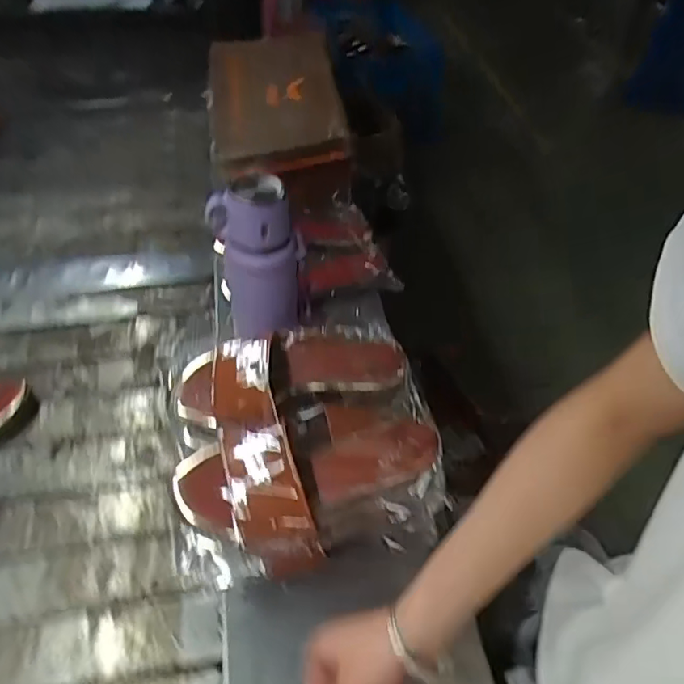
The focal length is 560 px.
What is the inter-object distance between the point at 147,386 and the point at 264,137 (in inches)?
23.15

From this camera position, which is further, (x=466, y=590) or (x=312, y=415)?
(x=312, y=415)

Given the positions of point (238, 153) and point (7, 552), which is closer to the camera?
point (7, 552)

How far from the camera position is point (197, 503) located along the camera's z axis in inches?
18.57

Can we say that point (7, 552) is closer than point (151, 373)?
Yes

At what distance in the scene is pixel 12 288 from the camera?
85.4 centimetres

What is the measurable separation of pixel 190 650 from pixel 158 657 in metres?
0.03

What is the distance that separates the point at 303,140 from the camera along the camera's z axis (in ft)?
3.66

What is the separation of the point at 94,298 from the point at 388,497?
585 millimetres

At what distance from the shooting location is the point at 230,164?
88.4cm

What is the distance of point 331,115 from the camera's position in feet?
3.40

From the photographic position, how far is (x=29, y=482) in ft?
2.12

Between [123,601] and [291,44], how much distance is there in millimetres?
900

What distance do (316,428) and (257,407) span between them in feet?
0.20

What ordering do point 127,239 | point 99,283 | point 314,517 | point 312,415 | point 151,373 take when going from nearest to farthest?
point 314,517
point 312,415
point 151,373
point 99,283
point 127,239

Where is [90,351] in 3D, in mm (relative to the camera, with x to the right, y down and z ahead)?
(-352, 13, 781)

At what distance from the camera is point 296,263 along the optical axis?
64.0cm

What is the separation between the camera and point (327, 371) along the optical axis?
55.9cm

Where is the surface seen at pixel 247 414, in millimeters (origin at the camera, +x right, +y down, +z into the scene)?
(-90, 69, 531)

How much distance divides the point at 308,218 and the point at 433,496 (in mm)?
566

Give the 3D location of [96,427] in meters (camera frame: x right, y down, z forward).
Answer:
(-0.305, 0.106, 0.694)

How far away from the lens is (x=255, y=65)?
3.312 ft

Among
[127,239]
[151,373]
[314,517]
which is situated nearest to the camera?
[314,517]
